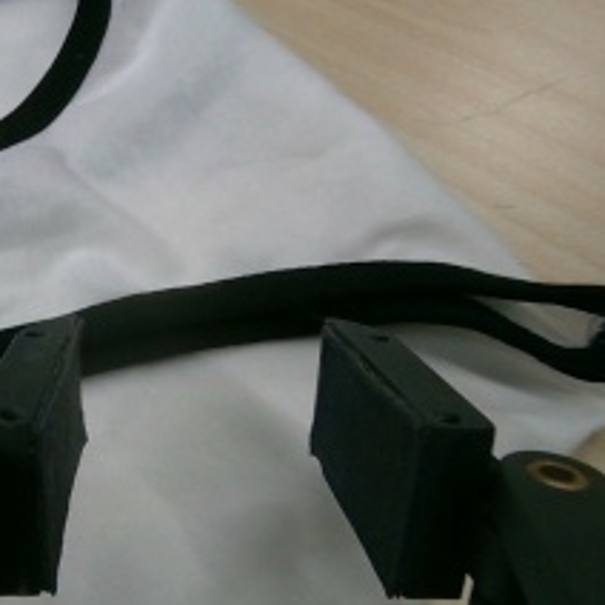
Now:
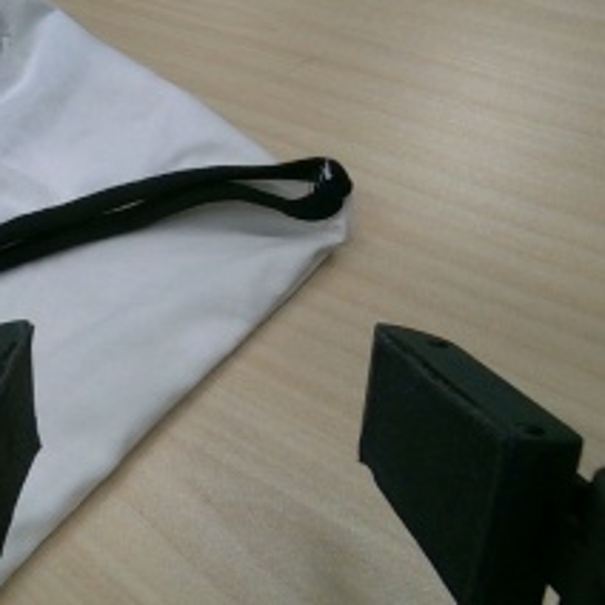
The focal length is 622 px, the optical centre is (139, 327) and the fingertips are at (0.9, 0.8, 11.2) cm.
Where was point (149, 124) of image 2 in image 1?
[329, 170]
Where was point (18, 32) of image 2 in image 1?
out of view
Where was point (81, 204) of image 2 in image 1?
[232, 293]
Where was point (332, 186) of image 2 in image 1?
out of view
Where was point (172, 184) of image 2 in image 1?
[375, 286]
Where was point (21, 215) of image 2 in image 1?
[139, 293]
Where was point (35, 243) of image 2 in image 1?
[152, 339]
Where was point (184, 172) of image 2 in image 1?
[388, 266]
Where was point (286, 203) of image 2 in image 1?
[551, 349]
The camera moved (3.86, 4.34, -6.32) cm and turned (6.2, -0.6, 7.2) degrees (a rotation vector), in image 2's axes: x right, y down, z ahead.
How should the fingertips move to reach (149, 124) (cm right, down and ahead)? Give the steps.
In image 1: (329, 170)
Lens distortion: small
Without the rotation = (329, 170) rotated by (-6.2, 0.6, -7.2) degrees = (315, 217)
Parallax in x = 315 - 149 = 166 px
Pixels from centre = 315 - 139 = 176 px
Depth = (focal length * move right - pixels from centre * move ahead) / parallax = (622 * 3.86 - 176 * (-6.32)) / 166 = (2400.92 - (-1112.32)) / 166 = 3513.24 / 166 = 21.2 cm
Right of the camera = (x - centre x) * depth / focal length = (149 - 139) * 21.2 / 622 = 0.3 cm
Down from the camera = (y - centre y) * depth / focal length = (124 - 327) * 21.2 / 622 = -6.9 cm
Offset = (right, down, depth) - fingertips = (0.3, -6.9, 21.2) - (0.9, 0.8, 11.2) = (-0.6, -7.7, 10.0) cm
Between the fingers? no
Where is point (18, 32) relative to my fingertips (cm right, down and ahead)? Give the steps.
In image 1: out of view, so can't triangulate
Estimated depth ~ 25.3 cm
Right of the camera = (x - centre x) * depth / focal length = (18 - 139) * 25.3 / 622 = -4.9 cm
Down from the camera = (y - centre y) * depth / focal length = (32 - 327) * 25.3 / 622 = -12.0 cm
Offset = (right, down, depth) - fingertips = (-4.9, -12.0, 25.3) - (0.9, 0.8, 11.2) = (-5.8, -12.8, 14.1) cm
Between the fingers? no
